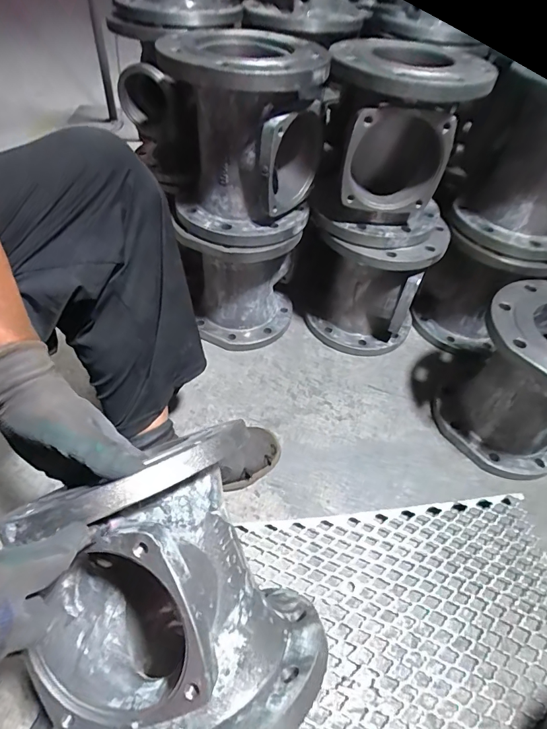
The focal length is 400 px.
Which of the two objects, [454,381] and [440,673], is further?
[454,381]

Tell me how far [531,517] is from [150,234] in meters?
0.703

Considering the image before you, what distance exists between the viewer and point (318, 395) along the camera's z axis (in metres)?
0.794

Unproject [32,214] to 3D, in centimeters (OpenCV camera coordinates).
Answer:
(-22.5, -14.0, 36.9)

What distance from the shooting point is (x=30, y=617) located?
0.224 metres

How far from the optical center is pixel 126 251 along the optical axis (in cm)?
42.0

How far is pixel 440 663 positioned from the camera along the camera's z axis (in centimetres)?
52.0

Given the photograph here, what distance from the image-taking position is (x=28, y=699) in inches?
18.88

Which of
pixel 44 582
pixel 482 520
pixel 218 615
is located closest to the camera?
pixel 44 582

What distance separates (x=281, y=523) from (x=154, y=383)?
0.970ft

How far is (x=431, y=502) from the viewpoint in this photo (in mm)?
644

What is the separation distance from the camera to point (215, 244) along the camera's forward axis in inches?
26.54

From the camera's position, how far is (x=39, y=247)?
1.225 ft

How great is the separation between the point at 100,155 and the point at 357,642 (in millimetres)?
651

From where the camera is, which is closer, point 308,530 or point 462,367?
point 308,530

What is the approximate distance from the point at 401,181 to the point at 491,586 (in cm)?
73.3

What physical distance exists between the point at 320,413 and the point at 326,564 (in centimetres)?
27.0

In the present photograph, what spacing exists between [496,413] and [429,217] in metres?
0.370

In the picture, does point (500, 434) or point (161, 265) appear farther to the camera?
point (500, 434)

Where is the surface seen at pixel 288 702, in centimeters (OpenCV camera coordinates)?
(1.2, 27.9, 32.8)

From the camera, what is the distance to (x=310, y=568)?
582 millimetres

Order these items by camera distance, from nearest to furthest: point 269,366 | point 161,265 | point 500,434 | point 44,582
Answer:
point 44,582 → point 161,265 → point 500,434 → point 269,366

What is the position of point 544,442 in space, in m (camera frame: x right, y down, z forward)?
(0.477, 0.137, 0.699)
